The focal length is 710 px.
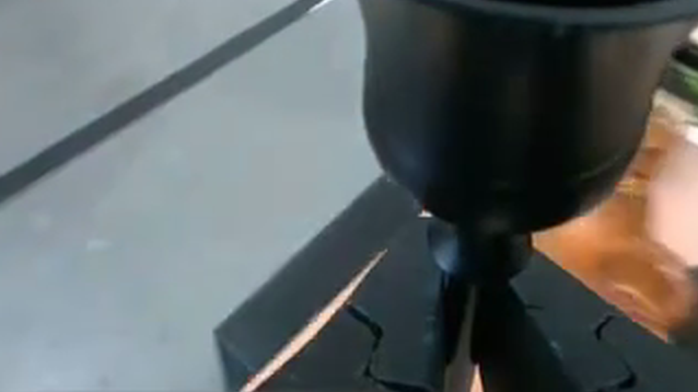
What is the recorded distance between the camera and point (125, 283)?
1496mm

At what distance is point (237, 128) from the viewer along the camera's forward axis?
1.774m

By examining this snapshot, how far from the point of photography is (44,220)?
62.74 inches

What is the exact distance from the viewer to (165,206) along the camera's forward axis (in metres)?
1.619

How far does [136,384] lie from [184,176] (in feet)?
1.644

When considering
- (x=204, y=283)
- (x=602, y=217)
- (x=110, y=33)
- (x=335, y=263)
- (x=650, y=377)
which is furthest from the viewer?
(x=110, y=33)

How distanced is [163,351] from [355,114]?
74.3 cm

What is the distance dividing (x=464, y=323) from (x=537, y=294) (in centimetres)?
2.0

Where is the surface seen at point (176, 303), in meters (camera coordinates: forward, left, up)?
(1.467, 0.343, -0.211)

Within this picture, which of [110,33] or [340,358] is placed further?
[110,33]

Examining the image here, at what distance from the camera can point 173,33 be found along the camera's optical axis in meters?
1.997

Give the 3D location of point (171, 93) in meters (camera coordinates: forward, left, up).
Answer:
(1.849, 0.456, 0.269)

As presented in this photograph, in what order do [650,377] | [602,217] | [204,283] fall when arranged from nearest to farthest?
[650,377], [602,217], [204,283]

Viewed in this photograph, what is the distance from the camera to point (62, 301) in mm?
1470

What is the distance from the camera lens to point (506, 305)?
8.2cm

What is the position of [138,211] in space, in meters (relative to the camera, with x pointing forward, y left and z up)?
(1.609, 0.462, -0.030)

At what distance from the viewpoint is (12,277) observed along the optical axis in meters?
1.501

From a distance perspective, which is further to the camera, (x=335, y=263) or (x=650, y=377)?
(x=335, y=263)

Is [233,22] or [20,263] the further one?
[233,22]

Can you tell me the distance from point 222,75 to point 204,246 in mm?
547

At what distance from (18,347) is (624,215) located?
133.2 centimetres

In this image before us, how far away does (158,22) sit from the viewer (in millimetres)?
2023

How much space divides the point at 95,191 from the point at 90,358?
41.2cm
